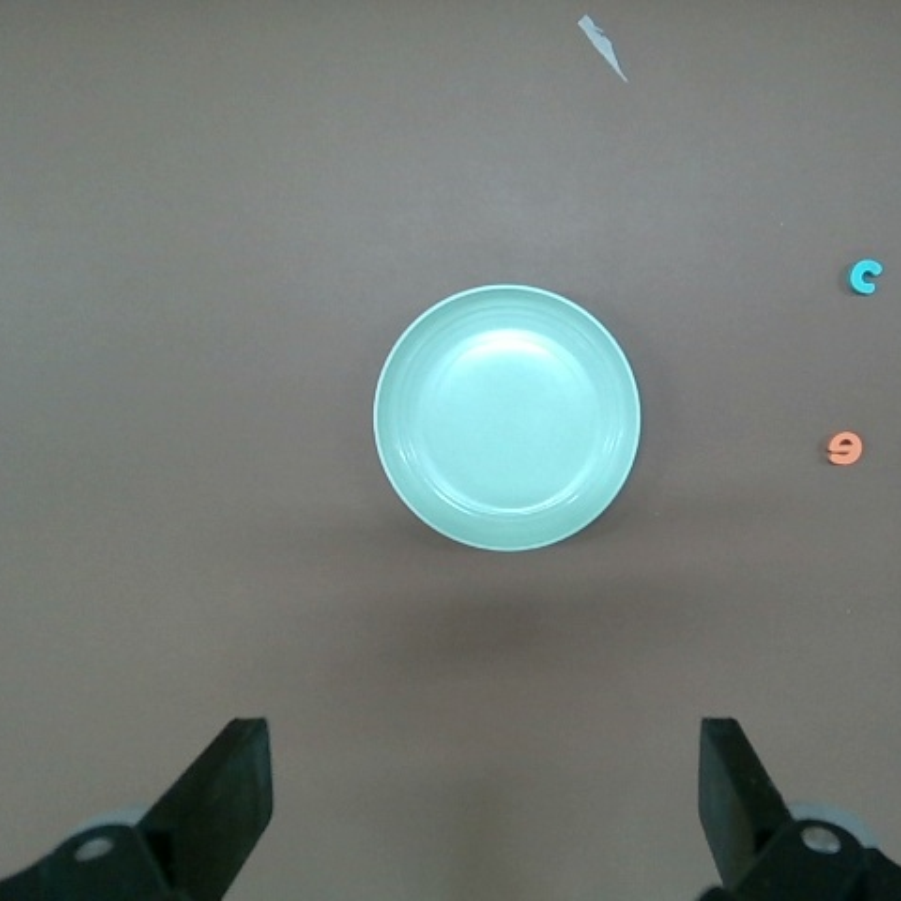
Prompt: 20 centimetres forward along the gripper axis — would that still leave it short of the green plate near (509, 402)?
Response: yep

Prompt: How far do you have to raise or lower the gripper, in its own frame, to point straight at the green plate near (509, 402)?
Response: 7.0 centimetres up

